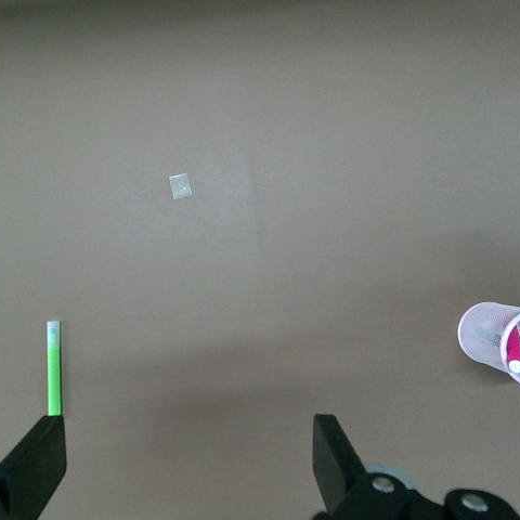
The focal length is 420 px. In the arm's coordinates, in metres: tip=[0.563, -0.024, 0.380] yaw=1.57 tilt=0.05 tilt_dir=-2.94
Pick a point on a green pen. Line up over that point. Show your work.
Green pen: at (55, 367)
Spot straight below the gripper: (212, 299)
Gap right in the picture ≈ -0.209 m
Gap up in the picture ≈ -0.085 m
Picture right, in the arm's axes = (cos(yaw), sin(yaw)) = (cos(1.57), sin(1.57)) = (0.001, 1.000)
Picture up, in the arm's axes = (-sin(yaw), cos(yaw)) = (-1.000, 0.001)
Move = gap right × picture right + gap up × picture up = -0.209 × (0.001, 1.000) + (-0.085) × (-1.000, 0.001) = (0.085, -0.209) m
Goal = tip + move = (0.563, -0.024) + (0.085, -0.209) = (0.648, -0.233) m
Length of the move = √(0.085² + (-0.209)²) = 0.226 m
Lined up before the move (within 0.02 m)? 0.226 ≥ 0.02, so no
